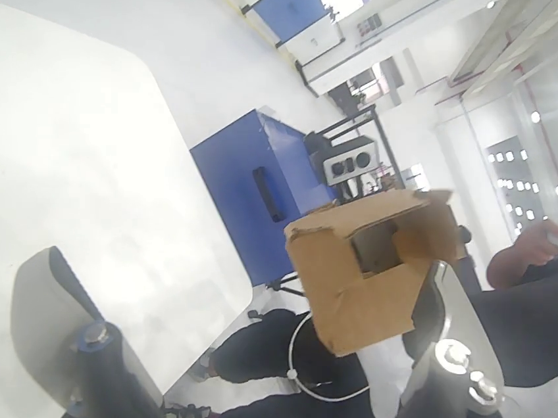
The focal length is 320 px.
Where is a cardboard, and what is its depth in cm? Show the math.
Location: (414, 227)
Edges: (304, 291), (458, 237)
Apparent span = sqrt((458 - 304)^2 + (291 - 237)^2) = 163 px
Real span: about 8.6 cm
Distance = focal length * real span / apparent span = 320 * 8.6 / 163 = 16.9 cm
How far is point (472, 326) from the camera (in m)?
0.098
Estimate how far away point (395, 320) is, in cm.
18.6
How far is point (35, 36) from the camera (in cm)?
44.5
